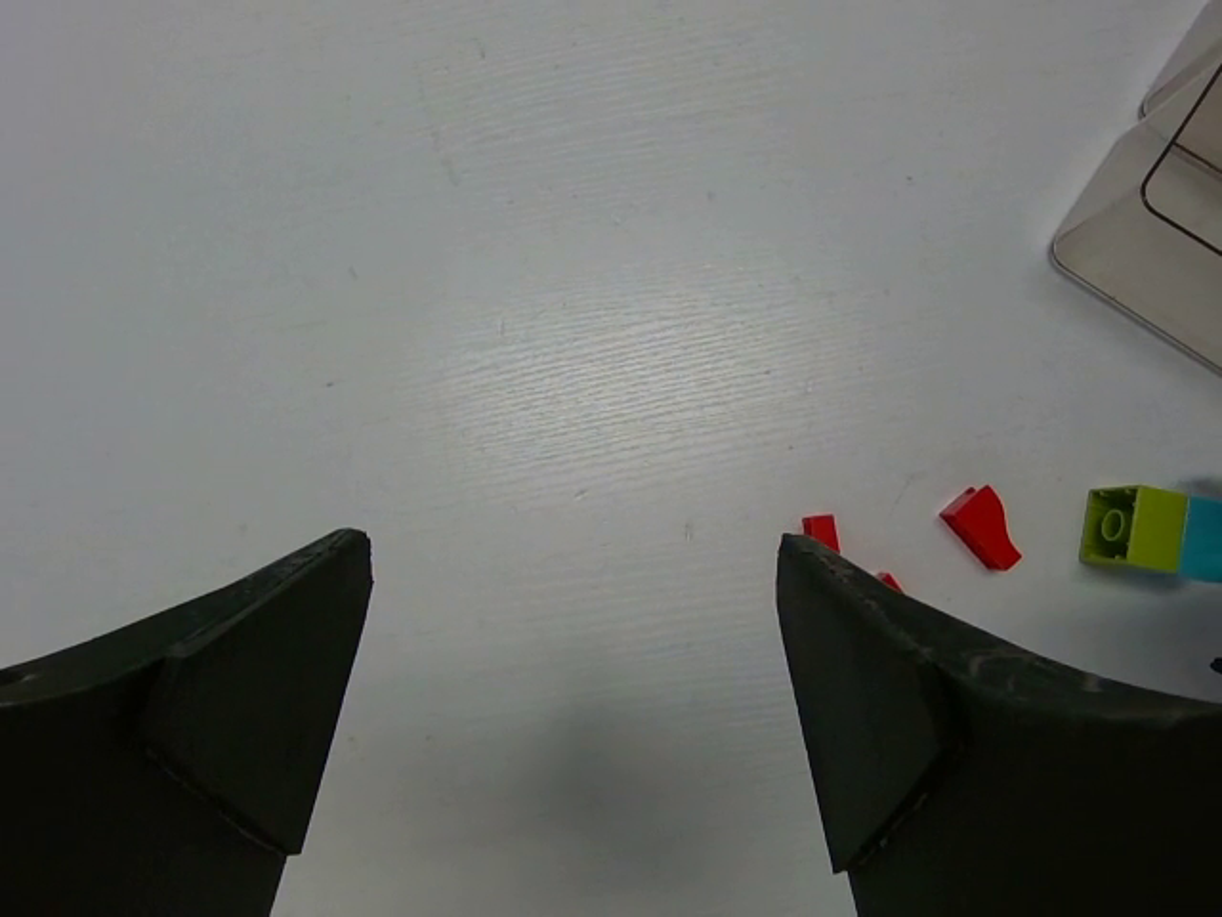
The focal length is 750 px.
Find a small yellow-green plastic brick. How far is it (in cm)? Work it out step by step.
Location: (1135, 524)
Edges: (1129, 566), (1139, 486)
Span in pixels = √((1139 − 1129)² + (566 − 486)²) = 81 px
True span ≈ 3.2 cm
Depth = focal length × true span ÷ span in pixels = 750 × 3.2 ÷ 81 = 29.6 cm
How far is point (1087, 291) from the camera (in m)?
0.33
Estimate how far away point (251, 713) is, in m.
0.10
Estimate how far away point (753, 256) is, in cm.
33.7
